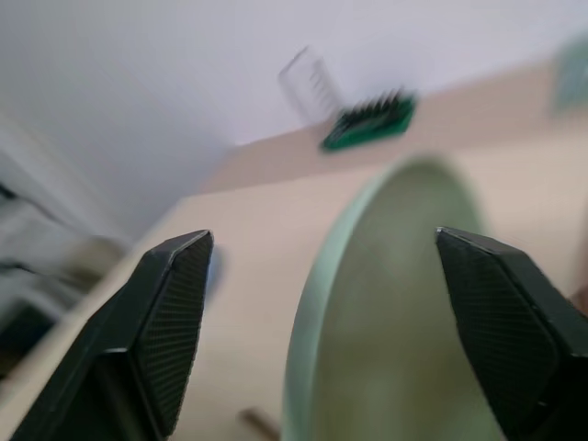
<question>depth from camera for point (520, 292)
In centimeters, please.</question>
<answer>Roughly 6.6 centimeters</answer>
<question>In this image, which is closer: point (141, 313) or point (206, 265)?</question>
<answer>Point (141, 313)</answer>
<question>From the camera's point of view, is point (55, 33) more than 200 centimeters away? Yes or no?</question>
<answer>No</answer>
